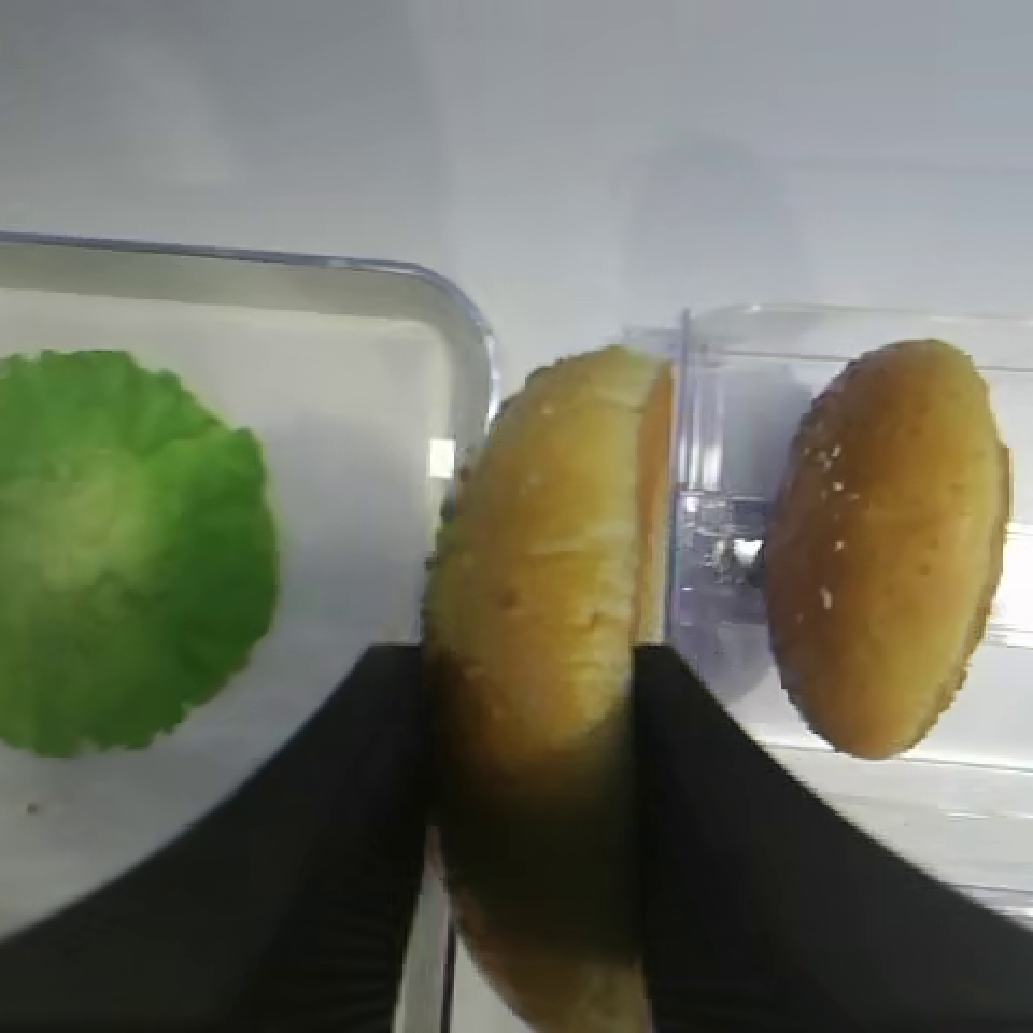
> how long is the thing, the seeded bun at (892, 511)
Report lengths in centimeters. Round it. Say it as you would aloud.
nine centimetres
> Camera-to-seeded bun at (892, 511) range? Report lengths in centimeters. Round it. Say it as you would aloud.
twenty-one centimetres
